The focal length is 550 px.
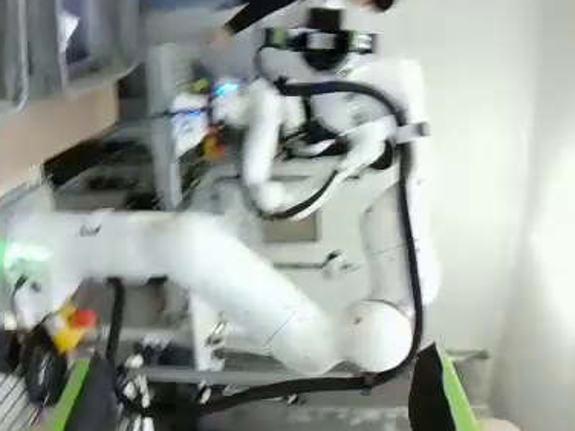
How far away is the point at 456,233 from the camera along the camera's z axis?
3.840m

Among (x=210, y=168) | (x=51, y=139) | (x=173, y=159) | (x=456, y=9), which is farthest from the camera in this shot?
(x=456, y=9)

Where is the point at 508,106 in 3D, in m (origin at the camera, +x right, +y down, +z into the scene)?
(1.499, -0.730, 3.509)

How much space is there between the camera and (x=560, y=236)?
2.980 meters

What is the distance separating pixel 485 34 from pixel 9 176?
11.030 ft

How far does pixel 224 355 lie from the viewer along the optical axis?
251.5cm

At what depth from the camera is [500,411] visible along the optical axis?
12.495 ft

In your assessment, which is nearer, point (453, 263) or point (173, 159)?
point (173, 159)

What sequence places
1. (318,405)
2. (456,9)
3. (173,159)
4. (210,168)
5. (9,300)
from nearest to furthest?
(9,300)
(173,159)
(210,168)
(456,9)
(318,405)

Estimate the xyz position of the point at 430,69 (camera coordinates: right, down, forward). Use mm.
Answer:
(947, -949, 3484)

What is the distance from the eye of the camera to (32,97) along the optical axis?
0.679 metres

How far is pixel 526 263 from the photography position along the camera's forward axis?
11.589 ft

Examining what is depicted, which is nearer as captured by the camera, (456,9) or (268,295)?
(268,295)

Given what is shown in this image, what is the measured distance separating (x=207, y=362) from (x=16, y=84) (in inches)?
74.67

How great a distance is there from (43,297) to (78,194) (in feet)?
4.115

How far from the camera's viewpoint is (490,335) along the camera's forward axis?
4117 millimetres

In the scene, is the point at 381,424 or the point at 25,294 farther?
the point at 381,424

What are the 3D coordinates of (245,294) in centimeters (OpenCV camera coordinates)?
(-6.2, 11.8, 82.8)

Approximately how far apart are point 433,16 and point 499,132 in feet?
2.927

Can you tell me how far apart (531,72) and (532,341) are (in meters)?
1.759

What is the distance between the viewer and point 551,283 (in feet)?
10.149

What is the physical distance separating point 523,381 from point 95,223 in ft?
11.106

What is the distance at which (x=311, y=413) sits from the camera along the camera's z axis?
362.6cm
